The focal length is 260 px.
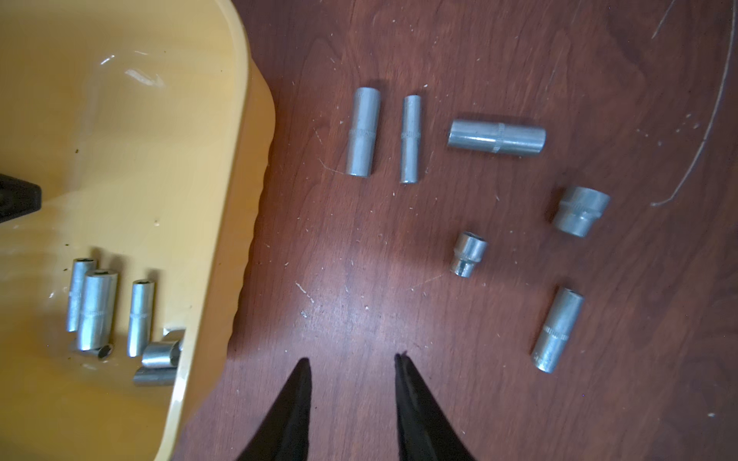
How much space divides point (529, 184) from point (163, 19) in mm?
231

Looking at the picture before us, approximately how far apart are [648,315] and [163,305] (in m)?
0.311

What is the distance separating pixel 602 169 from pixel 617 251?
4.3 centimetres

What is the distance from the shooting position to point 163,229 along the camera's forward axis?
192 millimetres

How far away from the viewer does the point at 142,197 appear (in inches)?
7.59

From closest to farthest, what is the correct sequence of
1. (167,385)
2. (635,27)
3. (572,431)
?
(635,27) < (572,431) < (167,385)

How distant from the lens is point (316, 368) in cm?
18.6

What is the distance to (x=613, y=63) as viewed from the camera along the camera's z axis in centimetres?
13.5

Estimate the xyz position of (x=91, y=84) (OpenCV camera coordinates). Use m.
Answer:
(-0.194, -0.097, 0.187)

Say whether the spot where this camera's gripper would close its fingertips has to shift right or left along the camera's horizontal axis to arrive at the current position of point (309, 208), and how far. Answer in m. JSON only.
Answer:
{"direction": "left", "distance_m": 0.035}

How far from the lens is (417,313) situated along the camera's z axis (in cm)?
16.8

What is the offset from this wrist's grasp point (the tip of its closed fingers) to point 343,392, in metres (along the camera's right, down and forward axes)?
(-0.012, 0.059, 0.088)

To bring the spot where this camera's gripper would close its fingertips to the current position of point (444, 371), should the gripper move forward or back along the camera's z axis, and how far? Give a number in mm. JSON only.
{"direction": "forward", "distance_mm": 72}

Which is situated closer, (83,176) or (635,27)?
(635,27)

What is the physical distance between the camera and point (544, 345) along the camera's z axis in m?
0.146

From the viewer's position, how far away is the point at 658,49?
0.429 feet

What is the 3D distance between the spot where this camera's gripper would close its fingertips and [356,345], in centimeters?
8.7

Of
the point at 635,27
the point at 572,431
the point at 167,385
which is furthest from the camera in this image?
the point at 167,385

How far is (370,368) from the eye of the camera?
0.583ft

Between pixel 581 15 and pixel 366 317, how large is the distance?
0.200 m

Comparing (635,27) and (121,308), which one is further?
(121,308)

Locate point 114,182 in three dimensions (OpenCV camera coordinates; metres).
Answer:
(-0.185, -0.032, 0.195)

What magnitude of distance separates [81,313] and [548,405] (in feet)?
1.048

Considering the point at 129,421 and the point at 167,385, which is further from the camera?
the point at 167,385

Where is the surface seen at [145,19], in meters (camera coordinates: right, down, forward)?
(-0.129, -0.117, 0.156)

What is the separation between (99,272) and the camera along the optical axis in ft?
0.633

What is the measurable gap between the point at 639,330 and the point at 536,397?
66 millimetres
